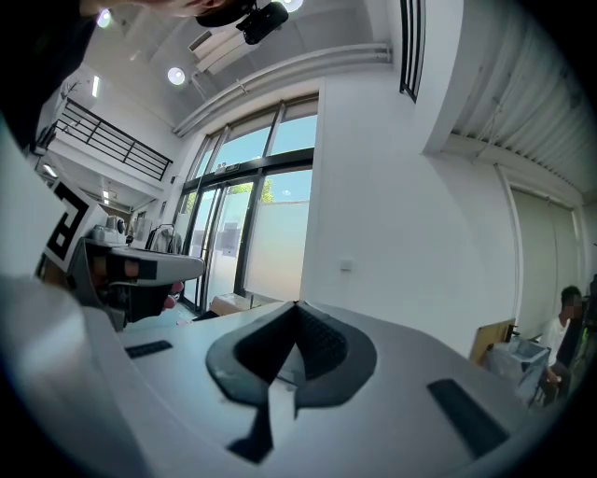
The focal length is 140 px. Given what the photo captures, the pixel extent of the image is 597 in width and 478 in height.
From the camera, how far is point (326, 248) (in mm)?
1190

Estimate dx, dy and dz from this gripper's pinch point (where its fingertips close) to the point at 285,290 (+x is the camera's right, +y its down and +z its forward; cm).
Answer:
(-13.7, 59.2, 142.4)

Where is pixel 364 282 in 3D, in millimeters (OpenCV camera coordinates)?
(524, 384, 1027)

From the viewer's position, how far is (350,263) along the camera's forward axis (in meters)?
1.098

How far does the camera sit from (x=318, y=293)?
112.8 cm

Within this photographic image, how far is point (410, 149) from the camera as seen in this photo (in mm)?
1083

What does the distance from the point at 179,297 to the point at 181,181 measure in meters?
2.850

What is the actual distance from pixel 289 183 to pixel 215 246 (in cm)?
154.8

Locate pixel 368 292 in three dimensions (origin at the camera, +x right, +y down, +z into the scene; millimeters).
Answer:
(556, 462, 994)

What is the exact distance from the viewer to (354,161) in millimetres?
1266

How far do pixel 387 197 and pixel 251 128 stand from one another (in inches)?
122.61

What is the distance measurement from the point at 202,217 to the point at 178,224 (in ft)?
3.502

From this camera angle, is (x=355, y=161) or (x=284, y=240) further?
(x=284, y=240)

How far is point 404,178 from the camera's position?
3.497 feet

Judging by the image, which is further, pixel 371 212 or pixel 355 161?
pixel 355 161

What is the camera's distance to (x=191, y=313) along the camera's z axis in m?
1.907

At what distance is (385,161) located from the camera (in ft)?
3.798

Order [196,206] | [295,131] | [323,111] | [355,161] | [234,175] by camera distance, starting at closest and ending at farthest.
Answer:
[355,161] < [323,111] < [295,131] < [234,175] < [196,206]

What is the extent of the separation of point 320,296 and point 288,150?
2.006 m

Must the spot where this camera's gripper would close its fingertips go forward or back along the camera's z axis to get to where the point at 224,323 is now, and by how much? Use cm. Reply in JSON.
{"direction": "back", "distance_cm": 4.0}

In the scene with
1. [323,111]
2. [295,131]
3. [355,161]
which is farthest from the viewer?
[295,131]

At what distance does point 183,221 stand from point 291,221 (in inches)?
108.29

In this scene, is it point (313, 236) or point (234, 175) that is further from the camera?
point (234, 175)

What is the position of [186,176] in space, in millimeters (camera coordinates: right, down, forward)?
(-3026, -1546, 3030)

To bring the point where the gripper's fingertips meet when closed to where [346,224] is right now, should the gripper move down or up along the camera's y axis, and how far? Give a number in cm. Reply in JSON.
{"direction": "up", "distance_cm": 13.8}

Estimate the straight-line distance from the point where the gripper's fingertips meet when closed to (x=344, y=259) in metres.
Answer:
1.097

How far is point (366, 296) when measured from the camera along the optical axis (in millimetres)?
995
